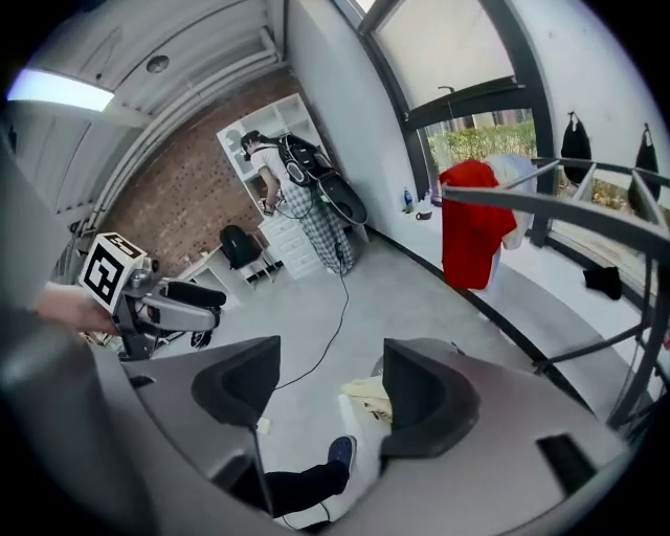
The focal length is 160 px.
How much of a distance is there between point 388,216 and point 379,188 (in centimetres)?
25.9

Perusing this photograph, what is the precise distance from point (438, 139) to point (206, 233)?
2.795 m

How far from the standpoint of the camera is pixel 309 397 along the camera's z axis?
73.2 centimetres

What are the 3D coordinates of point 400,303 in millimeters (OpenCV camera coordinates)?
(469, 268, 1022)

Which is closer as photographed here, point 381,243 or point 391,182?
point 391,182

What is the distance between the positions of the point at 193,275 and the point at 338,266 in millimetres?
1790

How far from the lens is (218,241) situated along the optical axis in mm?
1995

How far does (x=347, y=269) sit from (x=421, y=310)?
0.798 m

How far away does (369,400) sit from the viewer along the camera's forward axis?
16.41 inches

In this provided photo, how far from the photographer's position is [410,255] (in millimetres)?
1309

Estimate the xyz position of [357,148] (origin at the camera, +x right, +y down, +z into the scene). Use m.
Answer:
(0.222, -1.031, 1.205)

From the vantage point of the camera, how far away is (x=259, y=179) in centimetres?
174.4

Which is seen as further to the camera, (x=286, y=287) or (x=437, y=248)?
(x=286, y=287)

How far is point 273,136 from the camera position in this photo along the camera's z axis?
1376 millimetres

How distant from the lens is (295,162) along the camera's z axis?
94.0 centimetres

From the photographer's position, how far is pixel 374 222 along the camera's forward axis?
69.80 inches

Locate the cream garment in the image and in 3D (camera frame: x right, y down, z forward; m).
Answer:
(369, 400), at (0.120, 0.448, 0.417)

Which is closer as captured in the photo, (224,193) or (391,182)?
(391,182)
